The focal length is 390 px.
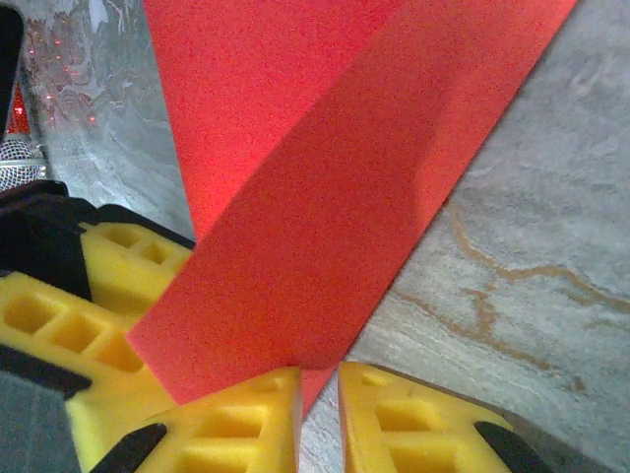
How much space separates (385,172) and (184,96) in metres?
0.084

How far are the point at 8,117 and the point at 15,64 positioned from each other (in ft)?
0.053

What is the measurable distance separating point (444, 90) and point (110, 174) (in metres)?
0.193

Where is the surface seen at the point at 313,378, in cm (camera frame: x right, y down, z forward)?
(-0.1, 3.8, 10.4)

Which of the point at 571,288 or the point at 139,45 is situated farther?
the point at 139,45

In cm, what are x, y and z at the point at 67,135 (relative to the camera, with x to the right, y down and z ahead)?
(-16.2, -6.6, 24.7)

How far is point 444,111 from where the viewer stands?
6.2 cm

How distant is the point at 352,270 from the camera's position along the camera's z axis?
8.2 cm

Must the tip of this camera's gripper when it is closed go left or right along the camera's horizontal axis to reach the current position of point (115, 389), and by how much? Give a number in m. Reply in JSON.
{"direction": "left", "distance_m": 0.043}

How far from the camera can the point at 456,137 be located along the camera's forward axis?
6.3cm

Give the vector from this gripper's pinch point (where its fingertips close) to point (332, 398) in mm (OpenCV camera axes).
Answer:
(3, 11, 17)

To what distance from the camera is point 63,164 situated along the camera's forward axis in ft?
0.893

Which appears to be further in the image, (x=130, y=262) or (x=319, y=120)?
(x=130, y=262)

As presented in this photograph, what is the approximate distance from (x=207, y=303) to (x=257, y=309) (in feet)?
0.037

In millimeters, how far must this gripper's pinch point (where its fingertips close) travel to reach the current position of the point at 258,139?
64

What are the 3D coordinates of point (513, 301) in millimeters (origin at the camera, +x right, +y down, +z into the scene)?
(34, 11, 66)

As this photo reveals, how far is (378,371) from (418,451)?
2.6cm

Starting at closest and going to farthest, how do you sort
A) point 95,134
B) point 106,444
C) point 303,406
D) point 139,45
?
point 106,444, point 303,406, point 139,45, point 95,134

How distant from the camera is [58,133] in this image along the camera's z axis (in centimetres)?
26.3

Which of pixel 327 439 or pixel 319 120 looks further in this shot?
pixel 327 439

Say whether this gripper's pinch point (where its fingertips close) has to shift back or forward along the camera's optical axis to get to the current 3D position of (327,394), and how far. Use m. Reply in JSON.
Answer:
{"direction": "forward", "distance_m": 0.018}

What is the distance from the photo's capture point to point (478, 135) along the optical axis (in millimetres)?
62

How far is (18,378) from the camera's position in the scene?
0.072 metres

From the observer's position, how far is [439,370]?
0.264 feet

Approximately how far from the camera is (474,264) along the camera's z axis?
69 millimetres

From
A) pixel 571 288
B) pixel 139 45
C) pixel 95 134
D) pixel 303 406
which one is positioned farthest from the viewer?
pixel 95 134

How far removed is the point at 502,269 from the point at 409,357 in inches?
1.22
